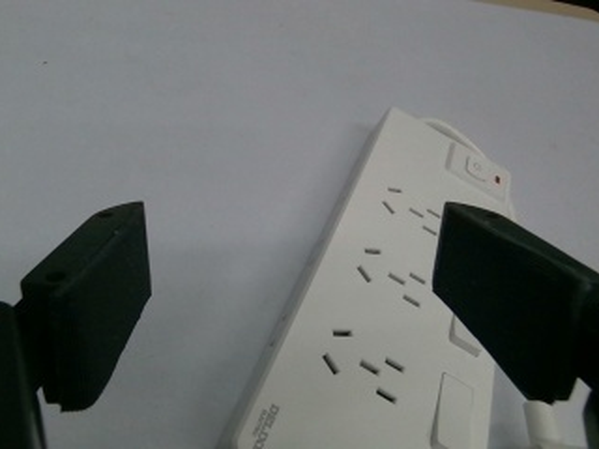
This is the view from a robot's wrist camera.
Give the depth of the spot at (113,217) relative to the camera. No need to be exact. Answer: Approximately 3 inches
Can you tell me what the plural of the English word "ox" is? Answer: The plural of "ox" is "oxen".
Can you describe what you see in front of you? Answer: A white power strip with several sockets and switches lies on a plain, pale surface. Two dark gripper fingers reach in from the left and right sides of the view.
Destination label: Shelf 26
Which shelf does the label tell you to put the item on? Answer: Shelf 26
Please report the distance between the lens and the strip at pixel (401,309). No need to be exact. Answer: Approximately 7 inches
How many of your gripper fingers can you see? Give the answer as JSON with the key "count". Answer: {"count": 2}
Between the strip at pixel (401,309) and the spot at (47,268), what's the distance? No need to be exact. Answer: Approximately 6 inches
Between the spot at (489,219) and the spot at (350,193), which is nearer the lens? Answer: The spot at (489,219)
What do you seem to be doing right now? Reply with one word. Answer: Reaching
